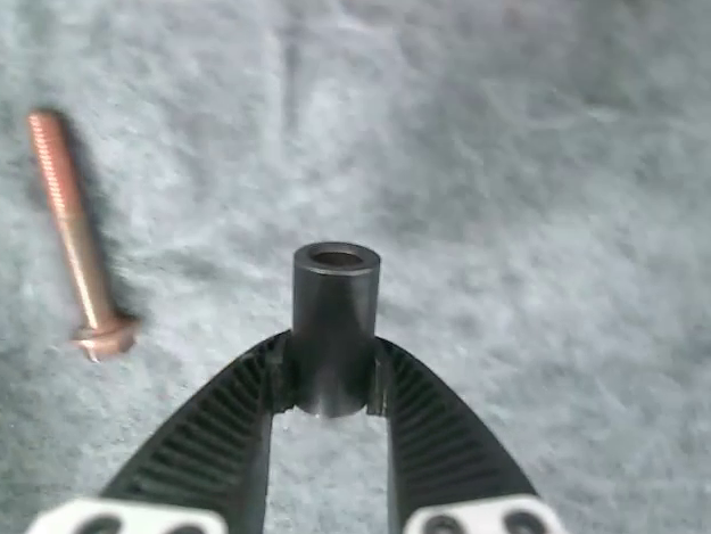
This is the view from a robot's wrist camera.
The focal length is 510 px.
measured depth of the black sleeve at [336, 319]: 10.7 centimetres.
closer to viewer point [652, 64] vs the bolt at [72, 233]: Point [652, 64].
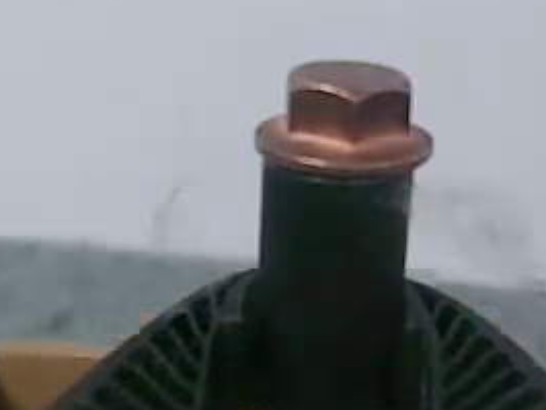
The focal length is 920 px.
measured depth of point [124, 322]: 37.7 centimetres.
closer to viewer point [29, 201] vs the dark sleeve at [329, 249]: The dark sleeve at [329, 249].
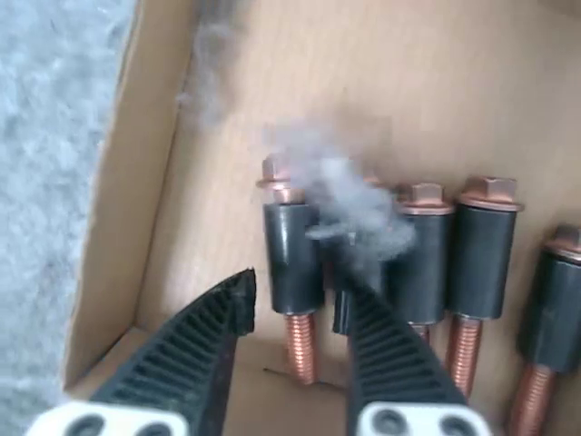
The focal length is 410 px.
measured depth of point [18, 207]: 15.3 centimetres.
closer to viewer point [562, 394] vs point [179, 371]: Point [179, 371].
